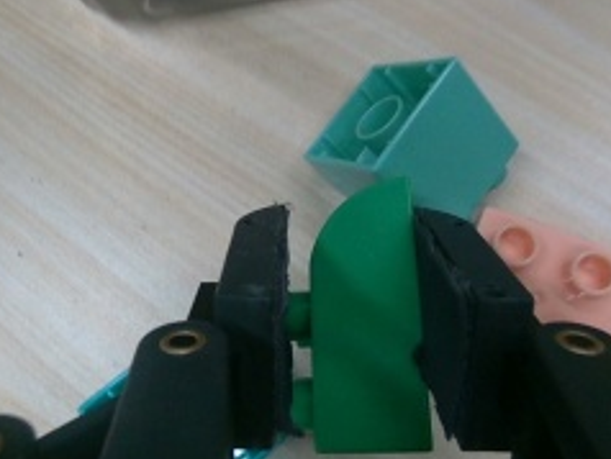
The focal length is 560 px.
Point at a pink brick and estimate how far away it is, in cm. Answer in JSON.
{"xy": [581, 285], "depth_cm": 11.1}
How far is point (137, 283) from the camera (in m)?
0.147
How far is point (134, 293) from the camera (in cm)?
14.6
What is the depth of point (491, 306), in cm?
7.1
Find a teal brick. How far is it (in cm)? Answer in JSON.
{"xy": [414, 137], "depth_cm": 11.8}
